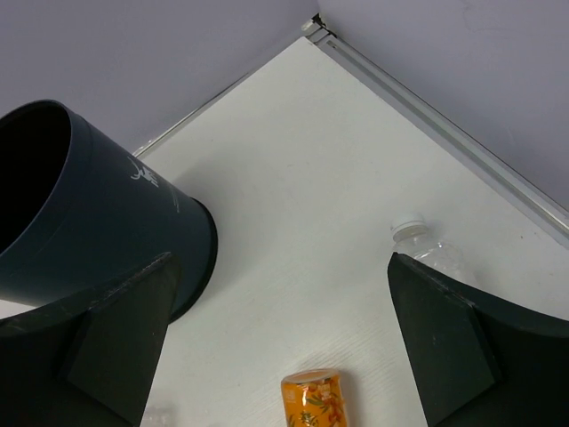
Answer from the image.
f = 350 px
Please determine the vector pointing from the gripper's fingertips to the bottle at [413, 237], with components in m along the camera axes (x right, y down, z forward). [0.145, 0.008, 0.234]
